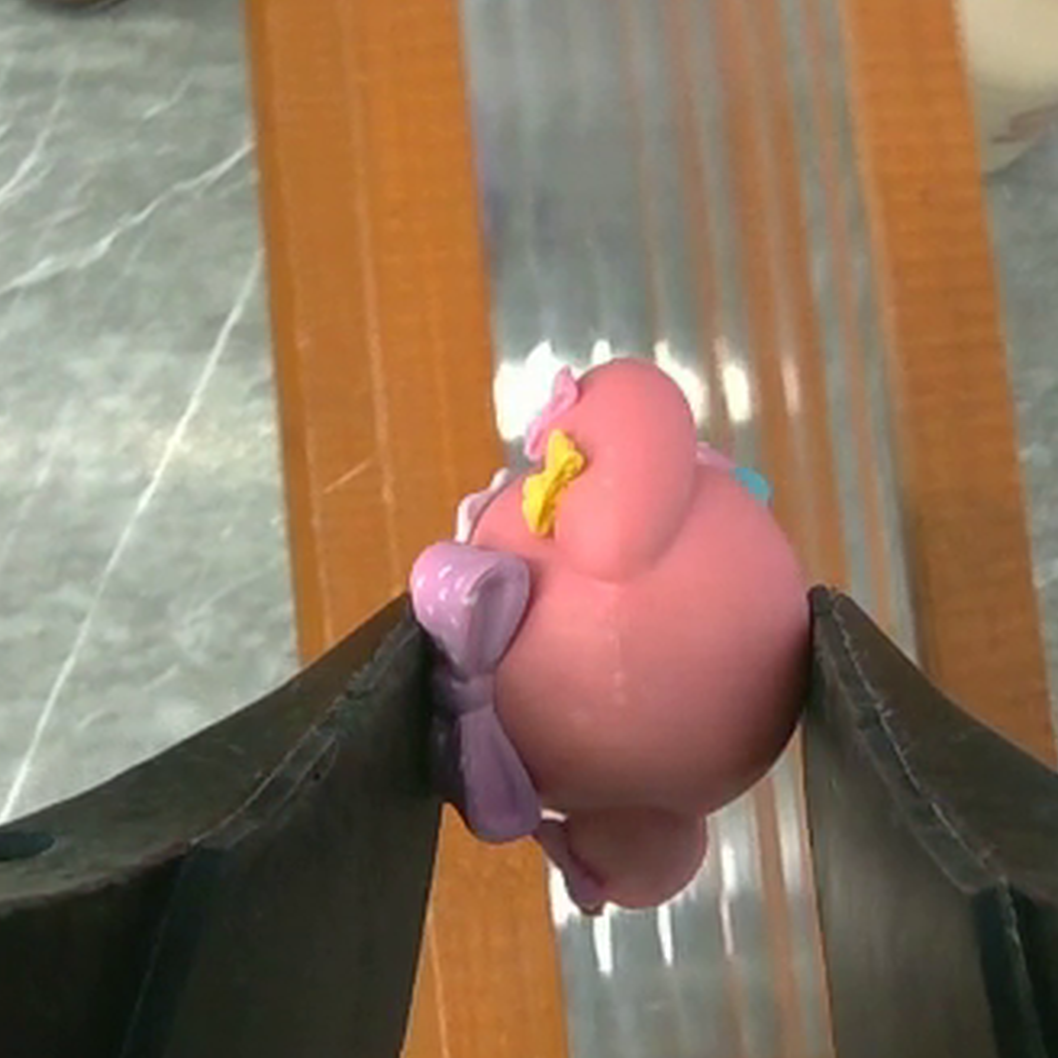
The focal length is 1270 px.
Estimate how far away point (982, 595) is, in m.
0.21
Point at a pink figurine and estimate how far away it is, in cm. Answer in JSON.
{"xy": [614, 604], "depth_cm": 12.9}
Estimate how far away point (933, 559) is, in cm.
20.8
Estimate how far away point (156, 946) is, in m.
0.07
